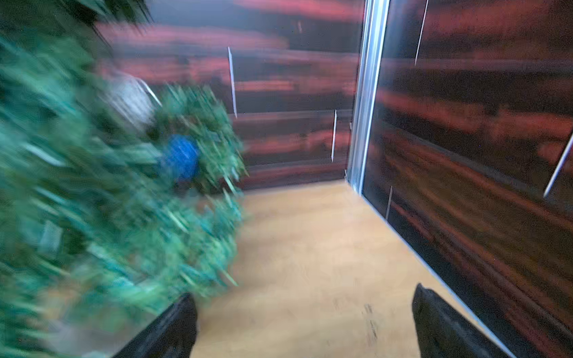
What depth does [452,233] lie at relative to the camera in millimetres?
332

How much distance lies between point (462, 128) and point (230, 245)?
33.8 centimetres

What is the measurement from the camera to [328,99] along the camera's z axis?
49.3 centimetres

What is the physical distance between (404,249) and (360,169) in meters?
0.239

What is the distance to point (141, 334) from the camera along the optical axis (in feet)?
0.252

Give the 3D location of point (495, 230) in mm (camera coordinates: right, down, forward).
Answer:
(266, 61, 273)

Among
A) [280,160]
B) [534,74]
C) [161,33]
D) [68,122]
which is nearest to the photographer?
[68,122]

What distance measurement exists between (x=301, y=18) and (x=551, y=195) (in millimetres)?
436

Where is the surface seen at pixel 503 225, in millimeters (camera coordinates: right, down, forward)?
(267, 53, 263)

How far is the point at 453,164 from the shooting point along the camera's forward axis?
1.057 ft

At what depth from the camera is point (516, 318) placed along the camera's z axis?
25.7 cm

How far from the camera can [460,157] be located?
31.1cm

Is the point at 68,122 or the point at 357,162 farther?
the point at 357,162

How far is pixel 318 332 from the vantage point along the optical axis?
25.6 centimetres

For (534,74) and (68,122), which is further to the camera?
(534,74)

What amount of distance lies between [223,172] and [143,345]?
13.1cm

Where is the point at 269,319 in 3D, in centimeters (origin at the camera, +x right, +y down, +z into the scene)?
(-1.8, 15.1, 27.0)

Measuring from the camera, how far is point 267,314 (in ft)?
0.901

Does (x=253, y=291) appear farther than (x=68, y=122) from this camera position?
Yes

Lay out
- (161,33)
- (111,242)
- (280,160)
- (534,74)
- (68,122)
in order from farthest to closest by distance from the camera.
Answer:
(280,160)
(161,33)
(534,74)
(111,242)
(68,122)

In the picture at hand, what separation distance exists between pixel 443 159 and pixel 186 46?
0.464 m

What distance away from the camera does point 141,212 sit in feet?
0.472

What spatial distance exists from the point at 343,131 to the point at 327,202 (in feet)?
0.547
